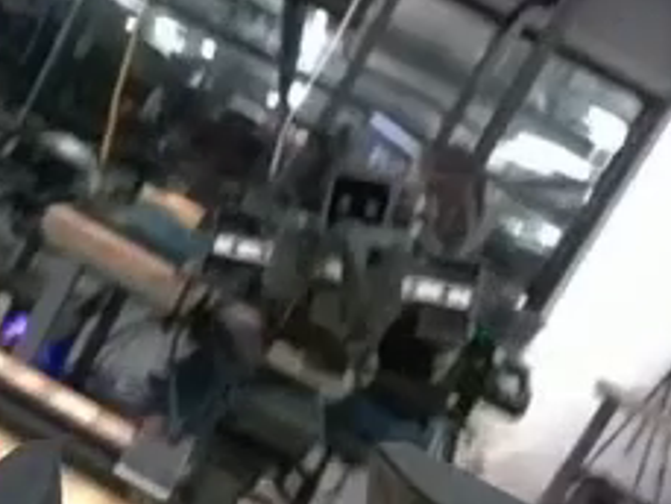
* **camera-to-pixel (356,180) distance:** 0.70 m
* **distance from camera to pixel (555,57):** 5.28 m
* **camera depth of pixel (616,168):** 5.28 m
* **depth to pixel (543,259):** 5.31 m
* **distance from camera to pixel (206,83):** 4.98 m
